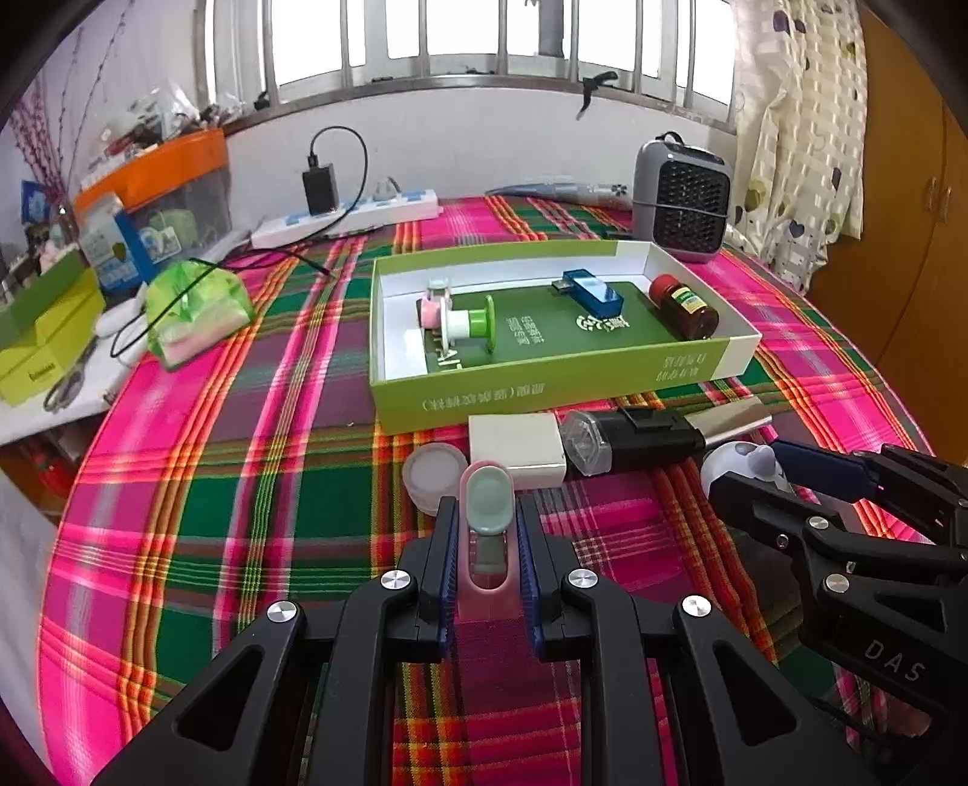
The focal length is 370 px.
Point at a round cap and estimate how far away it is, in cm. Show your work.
Pixel: (433, 475)
Opposite edges: (409, 496), (460, 450)
Size in the image = √((460 − 409)² + (496 − 450)²) = 69 px
Real size ≈ 2.8 cm
Depth = focal length × real size / size in the image = 370 × 2.8 / 69 = 15.0 cm
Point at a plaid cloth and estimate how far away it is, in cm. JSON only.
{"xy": [242, 484], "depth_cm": 16.0}
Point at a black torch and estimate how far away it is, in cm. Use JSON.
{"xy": [630, 439], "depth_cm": 14.1}
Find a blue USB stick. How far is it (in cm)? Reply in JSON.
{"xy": [590, 288], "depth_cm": 25.4}
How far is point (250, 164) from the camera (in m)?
0.477
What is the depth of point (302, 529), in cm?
14.6
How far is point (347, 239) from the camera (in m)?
0.397
